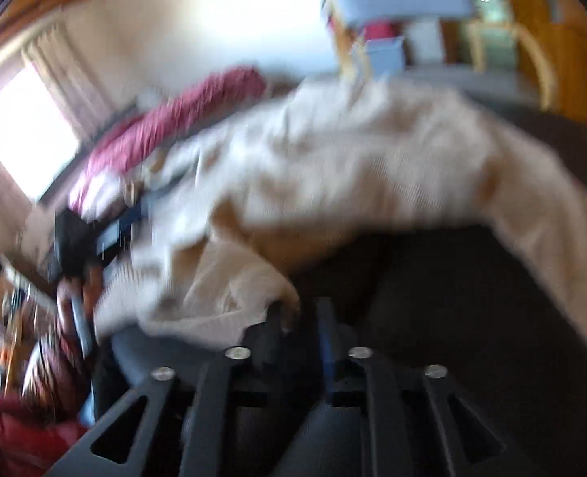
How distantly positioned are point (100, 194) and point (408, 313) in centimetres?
74.2

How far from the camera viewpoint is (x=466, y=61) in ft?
4.938

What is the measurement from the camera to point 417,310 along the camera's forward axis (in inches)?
5.12

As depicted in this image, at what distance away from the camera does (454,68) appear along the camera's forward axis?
523 millimetres

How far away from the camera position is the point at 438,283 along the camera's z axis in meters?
0.135

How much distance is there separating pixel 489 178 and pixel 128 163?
1353 mm

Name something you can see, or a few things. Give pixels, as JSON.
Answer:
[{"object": "curtained window", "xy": [29, 140]}]

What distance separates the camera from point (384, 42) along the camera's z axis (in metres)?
1.368

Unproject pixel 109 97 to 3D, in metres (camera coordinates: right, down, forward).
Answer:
(-2.419, -1.858, 2.182)

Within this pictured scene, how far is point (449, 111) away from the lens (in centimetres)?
20.6

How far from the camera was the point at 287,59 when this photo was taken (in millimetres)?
2092

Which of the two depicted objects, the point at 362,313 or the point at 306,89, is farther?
the point at 306,89

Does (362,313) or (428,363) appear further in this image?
(362,313)

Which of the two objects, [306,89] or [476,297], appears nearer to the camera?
[476,297]

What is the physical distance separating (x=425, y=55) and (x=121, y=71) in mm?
3710

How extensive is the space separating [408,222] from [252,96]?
2.011 meters

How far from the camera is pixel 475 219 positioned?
0.494 ft

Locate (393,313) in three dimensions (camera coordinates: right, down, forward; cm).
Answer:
(6.0, 4.5, 13.5)
